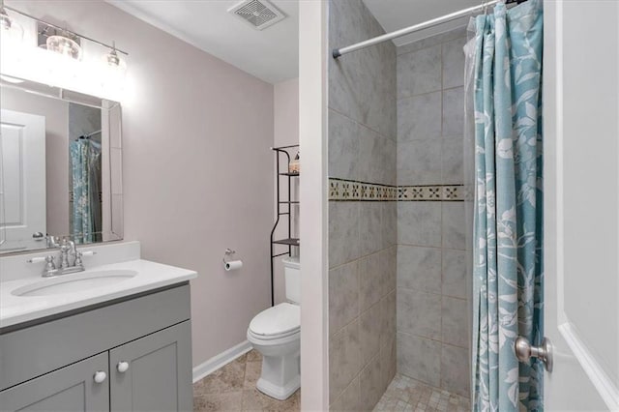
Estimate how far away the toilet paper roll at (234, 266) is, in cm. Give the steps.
Edge pixels: (224, 267), (243, 263)
Actual span ≈ 14.6 cm
Apparent span = √((243 − 224)² + (267 − 263)²) = 19 px
Focal length ≈ 290 px
Depth = focal length × actual span ÷ apparent span = 290 × 14.6 ÷ 19 = 222.8 cm
